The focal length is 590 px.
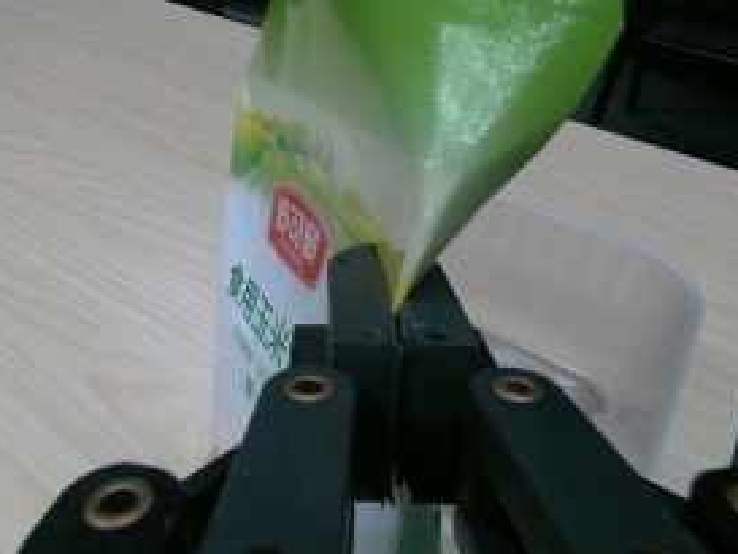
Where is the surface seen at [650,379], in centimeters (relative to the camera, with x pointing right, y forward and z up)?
(12.0, 26.1, -4.4)

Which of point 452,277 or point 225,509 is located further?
point 452,277

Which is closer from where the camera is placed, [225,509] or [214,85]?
[225,509]

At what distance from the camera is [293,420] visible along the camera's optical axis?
2.59 inches

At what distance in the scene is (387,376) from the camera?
0.080 meters

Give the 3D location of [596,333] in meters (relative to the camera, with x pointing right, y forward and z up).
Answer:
(0.114, 0.305, -0.028)

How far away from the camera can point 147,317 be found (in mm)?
351

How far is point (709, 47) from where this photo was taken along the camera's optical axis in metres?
0.922

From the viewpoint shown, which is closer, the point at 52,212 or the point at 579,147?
the point at 52,212

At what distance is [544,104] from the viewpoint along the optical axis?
0.280 ft

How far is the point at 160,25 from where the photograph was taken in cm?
57.7

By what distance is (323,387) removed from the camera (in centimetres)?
7.3

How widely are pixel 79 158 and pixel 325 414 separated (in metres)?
0.457

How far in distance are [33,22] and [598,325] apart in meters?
0.628

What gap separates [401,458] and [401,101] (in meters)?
0.053

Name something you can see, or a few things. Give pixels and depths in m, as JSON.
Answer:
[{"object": "tub", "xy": [617, 287], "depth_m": 0.278}, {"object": "pouch", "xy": [390, 109], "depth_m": 0.093}]

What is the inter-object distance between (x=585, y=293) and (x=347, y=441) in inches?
9.94

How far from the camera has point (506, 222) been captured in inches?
11.42
